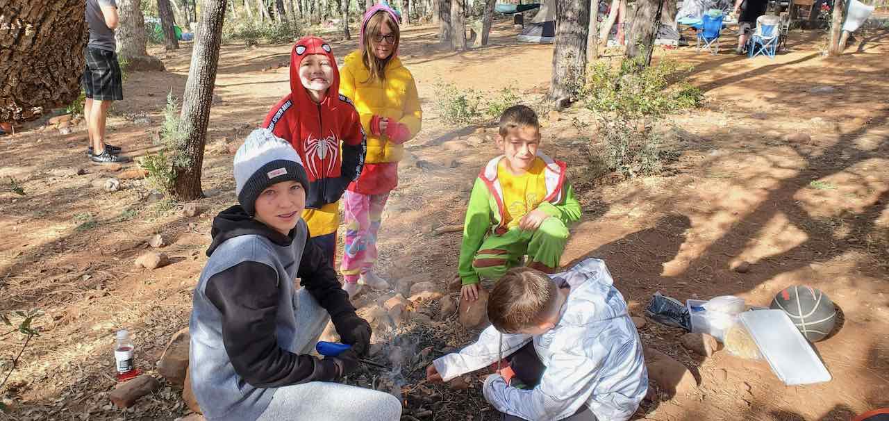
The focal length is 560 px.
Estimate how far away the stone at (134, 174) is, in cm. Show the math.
Edge pixels: (118, 174), (148, 174)
Physical span ~ 29.7 cm
Span in the image = 148 - 118 = 30 px
Distance = focal length * physical span / span in the image = 560 * 29.7 / 30 = 554.4 cm
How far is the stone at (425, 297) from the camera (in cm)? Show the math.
Edge pixels: (407, 298), (443, 295)
Physical span ~ 22.3 cm
Span in the image = sqrt((443 - 407)**2 + (298 - 295)**2) = 36 px
Distance = focal length * physical span / span in the image = 560 * 22.3 / 36 = 346.9 cm
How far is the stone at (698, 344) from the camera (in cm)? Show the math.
Edge pixels: (683, 335), (718, 350)
Physical span ~ 19.8 cm
Span in the image = sqrt((718 - 683)**2 + (350 - 335)**2) = 38 px
Distance = focal length * physical span / span in the image = 560 * 19.8 / 38 = 291.8 cm
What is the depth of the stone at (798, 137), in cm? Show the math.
Edge pixels: (783, 137), (810, 139)
Physical span ~ 30.0 cm
Span in the image = sqrt((810 - 783)**2 + (139 - 137)**2) = 27 px
Distance = focal length * physical span / span in the image = 560 * 30.0 / 27 = 622.2 cm
